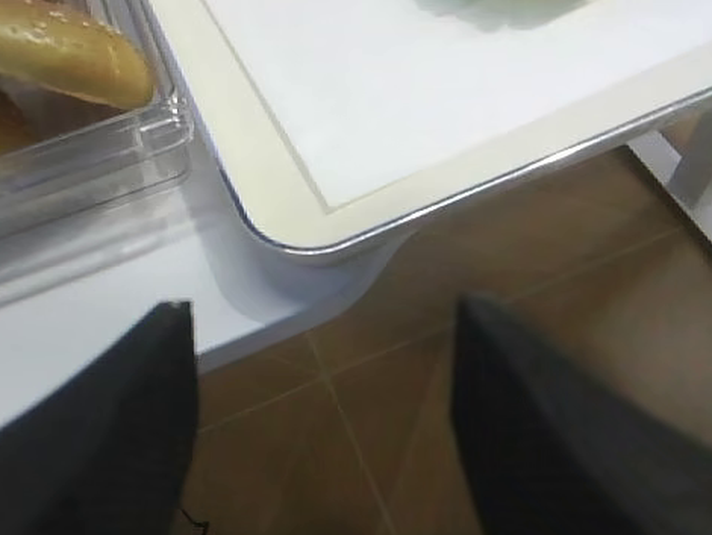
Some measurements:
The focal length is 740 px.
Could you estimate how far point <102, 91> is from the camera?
10.3 inches.

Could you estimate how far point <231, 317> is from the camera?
11.2 inches.

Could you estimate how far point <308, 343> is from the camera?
43.7 inches.

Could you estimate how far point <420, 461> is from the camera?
40.6 inches.

